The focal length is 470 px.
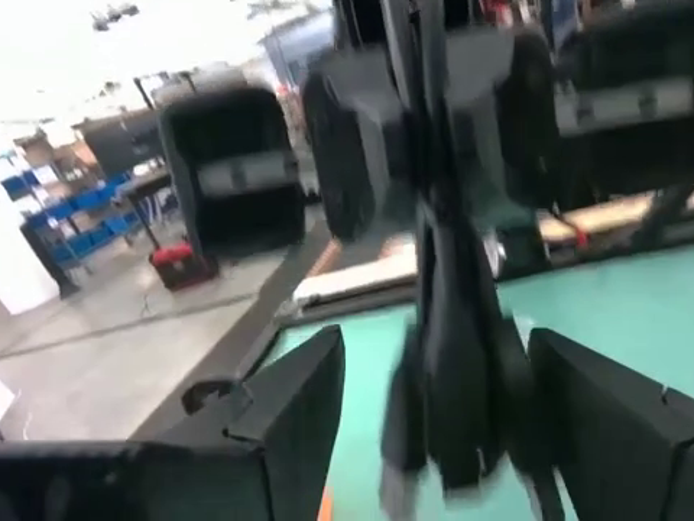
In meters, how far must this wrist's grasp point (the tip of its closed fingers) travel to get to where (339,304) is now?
0.593

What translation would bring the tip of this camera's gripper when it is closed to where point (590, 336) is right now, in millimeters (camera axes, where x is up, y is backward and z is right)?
(-53, -319, 213)

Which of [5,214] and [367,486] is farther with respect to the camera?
[5,214]

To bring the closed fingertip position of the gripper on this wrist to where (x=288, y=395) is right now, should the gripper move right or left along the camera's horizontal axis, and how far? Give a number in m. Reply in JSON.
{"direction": "left", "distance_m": 0.030}

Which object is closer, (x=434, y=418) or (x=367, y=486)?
(x=434, y=418)

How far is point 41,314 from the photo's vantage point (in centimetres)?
492.0

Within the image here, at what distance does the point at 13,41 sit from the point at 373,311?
5.322 m

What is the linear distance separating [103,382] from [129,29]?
11.059 feet

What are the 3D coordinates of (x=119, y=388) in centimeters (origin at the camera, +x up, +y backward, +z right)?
(-74.0, -283.0, -130.3)

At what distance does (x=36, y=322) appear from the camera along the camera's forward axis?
477.7 cm

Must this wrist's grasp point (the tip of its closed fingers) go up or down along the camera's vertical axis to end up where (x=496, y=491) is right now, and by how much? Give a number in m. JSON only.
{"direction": "down", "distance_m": 0.149}

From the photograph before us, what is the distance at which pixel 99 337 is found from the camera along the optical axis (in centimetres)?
376.0

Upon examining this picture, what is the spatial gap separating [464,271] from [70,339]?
4515 mm

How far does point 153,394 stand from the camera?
2.587 meters

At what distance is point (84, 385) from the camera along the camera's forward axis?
3.082 metres

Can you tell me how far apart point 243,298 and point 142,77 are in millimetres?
2802

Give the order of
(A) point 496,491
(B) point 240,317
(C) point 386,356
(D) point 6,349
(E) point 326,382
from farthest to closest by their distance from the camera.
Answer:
(D) point 6,349
(B) point 240,317
(C) point 386,356
(A) point 496,491
(E) point 326,382

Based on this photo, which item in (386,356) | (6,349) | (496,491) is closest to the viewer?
(496,491)

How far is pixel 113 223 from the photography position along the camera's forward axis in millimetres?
5107

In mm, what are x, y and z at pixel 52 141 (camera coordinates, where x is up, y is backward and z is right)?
(1158, -4844, -2838)

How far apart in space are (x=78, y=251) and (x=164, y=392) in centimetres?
320.1

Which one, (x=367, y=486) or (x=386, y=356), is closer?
(x=367, y=486)

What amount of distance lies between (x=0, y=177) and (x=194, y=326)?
300.7 centimetres

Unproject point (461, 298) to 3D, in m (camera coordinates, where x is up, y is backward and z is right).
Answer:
(-0.008, -0.099, 0.025)

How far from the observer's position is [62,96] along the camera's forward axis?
4.735 metres

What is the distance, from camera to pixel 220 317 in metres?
3.174

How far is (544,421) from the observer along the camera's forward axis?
9.3 centimetres
